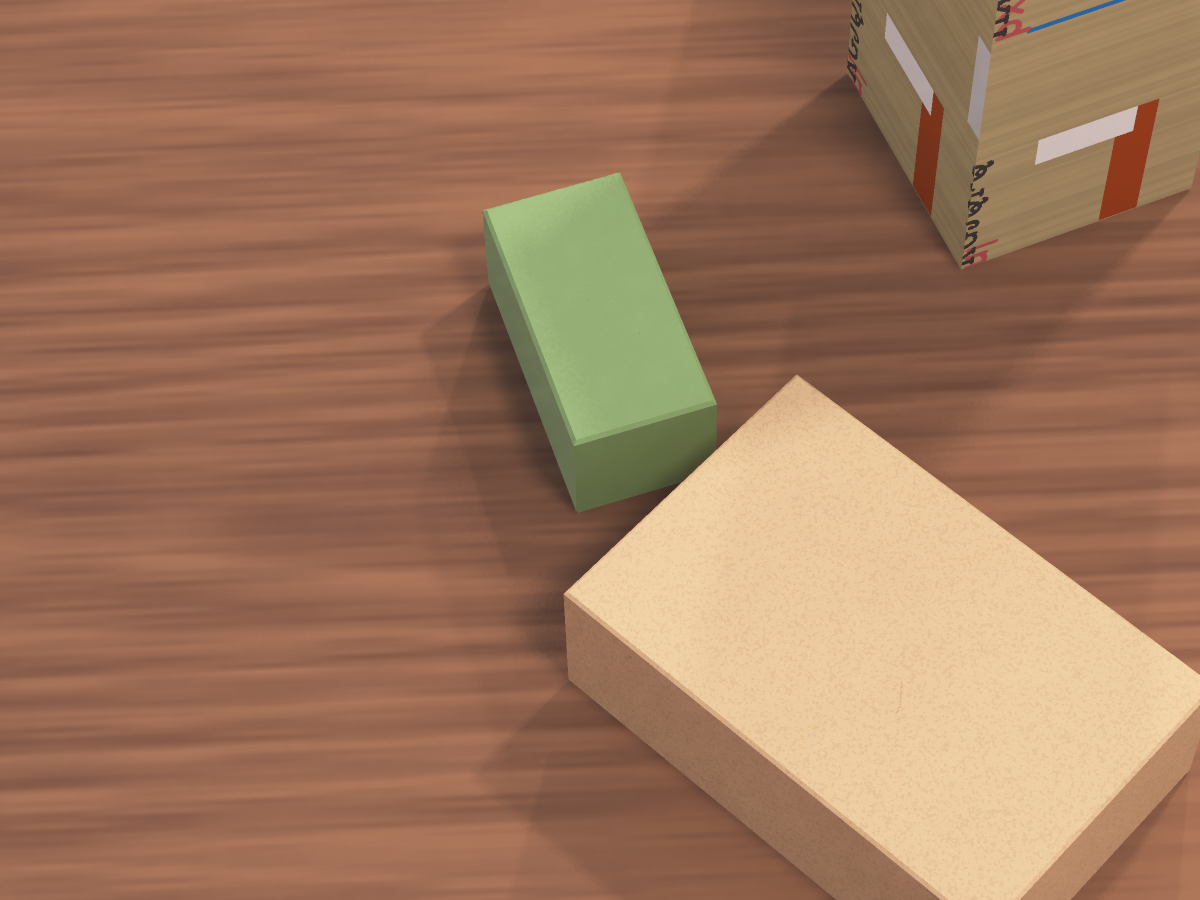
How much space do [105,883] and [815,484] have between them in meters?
0.186

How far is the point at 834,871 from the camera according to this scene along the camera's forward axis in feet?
2.296

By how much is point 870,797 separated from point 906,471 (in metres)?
0.083

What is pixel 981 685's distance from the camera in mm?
692

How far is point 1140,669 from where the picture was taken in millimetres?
693

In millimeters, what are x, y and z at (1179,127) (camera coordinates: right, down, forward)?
(145, -81, 787)

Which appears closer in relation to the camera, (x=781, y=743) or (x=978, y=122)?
(x=781, y=743)

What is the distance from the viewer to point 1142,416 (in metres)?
0.778

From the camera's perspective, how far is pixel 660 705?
70.9 cm

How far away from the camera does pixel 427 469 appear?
0.774 metres

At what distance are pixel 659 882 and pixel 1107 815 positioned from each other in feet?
0.340

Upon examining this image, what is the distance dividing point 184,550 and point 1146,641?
233 mm

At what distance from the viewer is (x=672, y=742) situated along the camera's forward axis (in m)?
0.720

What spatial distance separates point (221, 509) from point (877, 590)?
0.554 ft

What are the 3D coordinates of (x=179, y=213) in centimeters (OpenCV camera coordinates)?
(-11.0, -6.2, 81.7)

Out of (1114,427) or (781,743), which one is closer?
(781,743)

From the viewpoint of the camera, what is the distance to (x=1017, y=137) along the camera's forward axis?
0.761 meters

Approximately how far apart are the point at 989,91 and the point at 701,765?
6.80 inches

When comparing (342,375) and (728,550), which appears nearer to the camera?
(728,550)

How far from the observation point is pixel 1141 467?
0.771 m

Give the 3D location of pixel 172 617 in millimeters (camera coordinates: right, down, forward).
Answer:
(-103, 40, 753)
